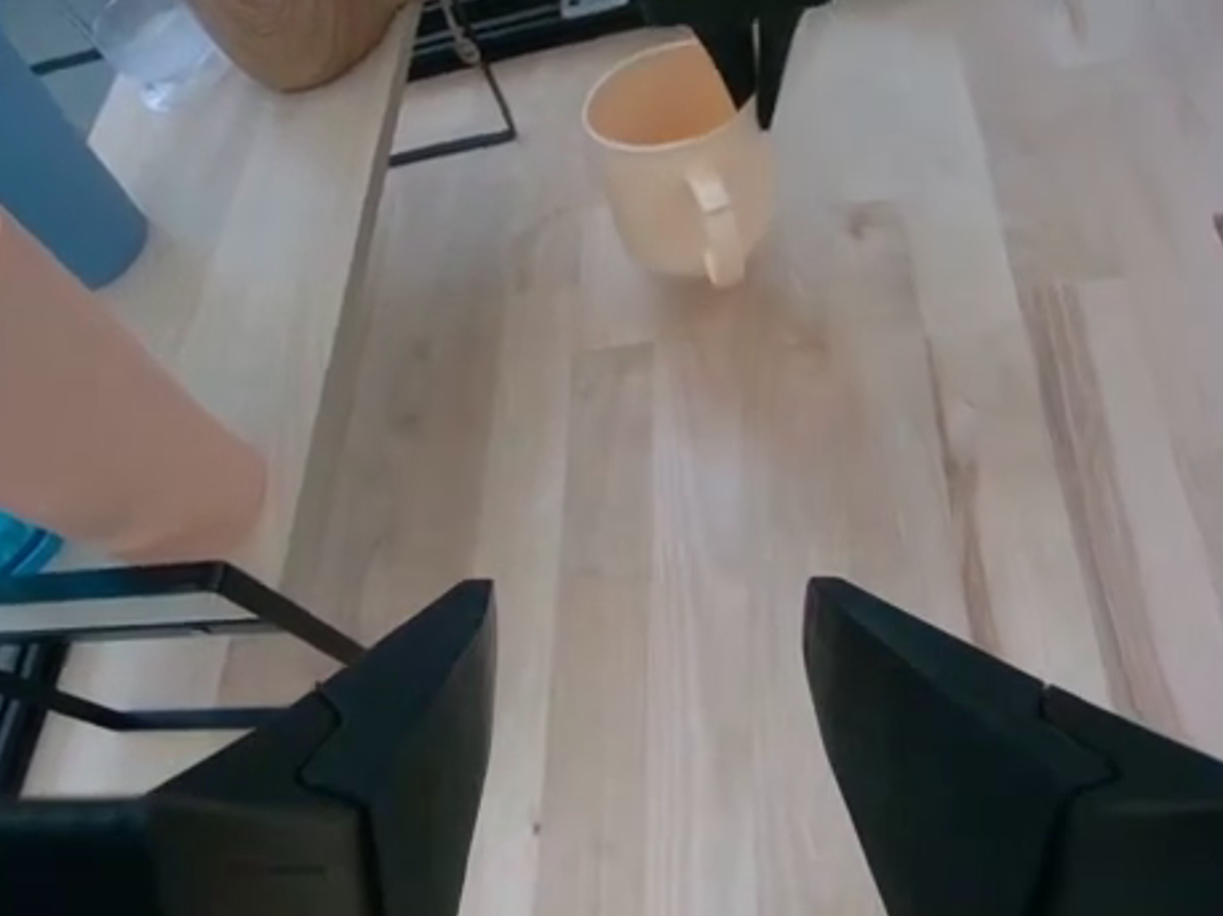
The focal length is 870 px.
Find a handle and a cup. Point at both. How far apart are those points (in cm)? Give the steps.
Handle: pixel (724, 260), depth ~ 43.7 cm
Cup: pixel (684, 153), depth ~ 39.8 cm
Offset across the image ~ 4.7 cm
Depth offset = 43.7 - 39.8 = 3.9 cm
Total distance = sqrt(offset across the image**2 + depth offset**2) = sqrt(4.7**2 + 3.9**2) = 6.1 cm
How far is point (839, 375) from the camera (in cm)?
44.4
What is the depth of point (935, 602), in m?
0.376
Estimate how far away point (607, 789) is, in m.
0.379
